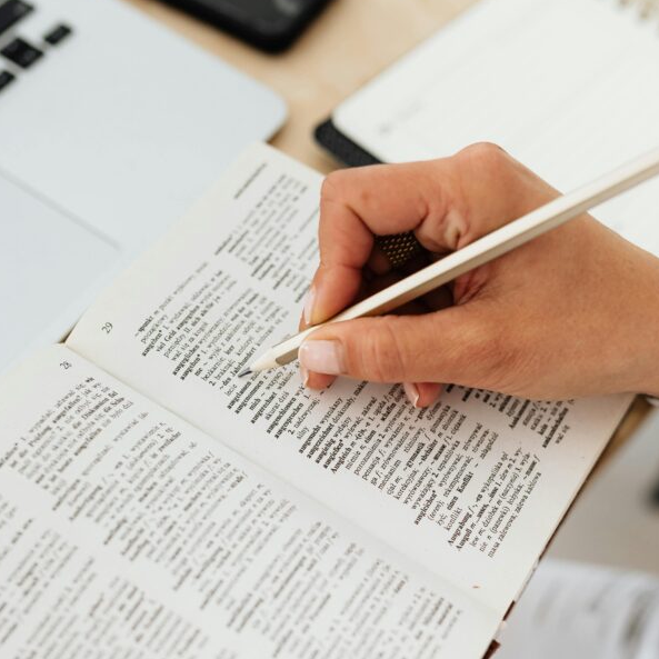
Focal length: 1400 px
- nearer to lens (pixel (411, 126) / pixel (395, 588)): pixel (395, 588)
- the book page at (343, 432) observed depth (cm): 53.9
- depth of pixel (633, 337) (cm): 54.2
